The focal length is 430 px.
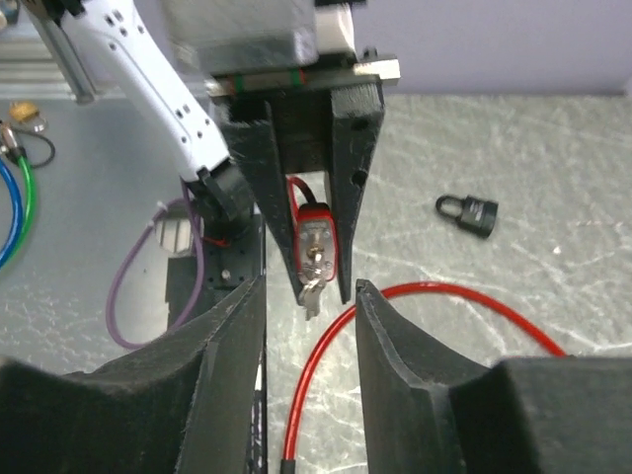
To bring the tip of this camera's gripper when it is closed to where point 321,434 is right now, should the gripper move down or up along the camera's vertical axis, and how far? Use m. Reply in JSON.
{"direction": "down", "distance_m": 0.213}

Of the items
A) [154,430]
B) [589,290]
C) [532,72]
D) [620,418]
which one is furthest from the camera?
[532,72]

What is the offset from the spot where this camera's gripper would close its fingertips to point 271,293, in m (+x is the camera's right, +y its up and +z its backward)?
(-0.058, -0.058, -0.430)

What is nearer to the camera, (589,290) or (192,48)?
(192,48)

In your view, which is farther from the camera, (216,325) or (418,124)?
(418,124)

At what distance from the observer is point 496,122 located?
75.4cm

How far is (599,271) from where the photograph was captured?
2.033 feet

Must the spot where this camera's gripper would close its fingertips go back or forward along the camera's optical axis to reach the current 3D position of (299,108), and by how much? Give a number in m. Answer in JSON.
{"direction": "forward", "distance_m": 0.031}

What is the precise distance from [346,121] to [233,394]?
11.6 centimetres

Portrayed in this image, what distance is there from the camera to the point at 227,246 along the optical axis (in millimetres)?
595

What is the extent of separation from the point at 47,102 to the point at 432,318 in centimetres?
70.9

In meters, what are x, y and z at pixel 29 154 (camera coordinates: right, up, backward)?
(-0.443, 0.127, -0.664)

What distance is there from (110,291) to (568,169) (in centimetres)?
73.5

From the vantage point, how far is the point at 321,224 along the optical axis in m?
0.20

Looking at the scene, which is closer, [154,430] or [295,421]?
[154,430]

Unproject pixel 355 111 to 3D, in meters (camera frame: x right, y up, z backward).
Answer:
(0.016, 0.050, -0.169)

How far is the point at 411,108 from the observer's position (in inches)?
29.92

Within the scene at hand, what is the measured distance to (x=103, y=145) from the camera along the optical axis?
68.1 centimetres

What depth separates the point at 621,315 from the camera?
588 mm

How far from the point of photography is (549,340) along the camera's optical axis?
0.56 meters

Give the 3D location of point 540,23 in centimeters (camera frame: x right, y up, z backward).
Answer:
(37.1, 35.3, -69.3)

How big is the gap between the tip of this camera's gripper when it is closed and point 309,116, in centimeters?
8.1

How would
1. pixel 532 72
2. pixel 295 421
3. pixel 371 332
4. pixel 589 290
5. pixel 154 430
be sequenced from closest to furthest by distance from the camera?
pixel 154 430 → pixel 371 332 → pixel 295 421 → pixel 589 290 → pixel 532 72

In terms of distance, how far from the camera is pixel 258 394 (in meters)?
0.52

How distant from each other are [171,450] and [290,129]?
0.518 feet

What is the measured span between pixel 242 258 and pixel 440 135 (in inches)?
15.81

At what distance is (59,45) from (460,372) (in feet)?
2.53
